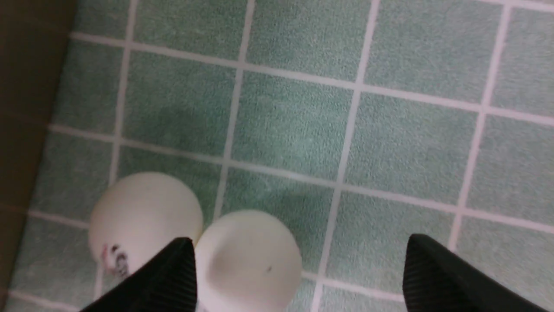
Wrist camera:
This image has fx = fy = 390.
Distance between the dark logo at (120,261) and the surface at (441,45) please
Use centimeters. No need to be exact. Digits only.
14
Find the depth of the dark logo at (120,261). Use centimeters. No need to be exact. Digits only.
13
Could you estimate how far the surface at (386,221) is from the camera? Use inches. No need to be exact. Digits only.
6
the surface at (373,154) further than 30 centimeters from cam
no
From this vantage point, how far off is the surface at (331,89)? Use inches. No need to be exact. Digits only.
6
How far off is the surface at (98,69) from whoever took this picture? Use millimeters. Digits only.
168
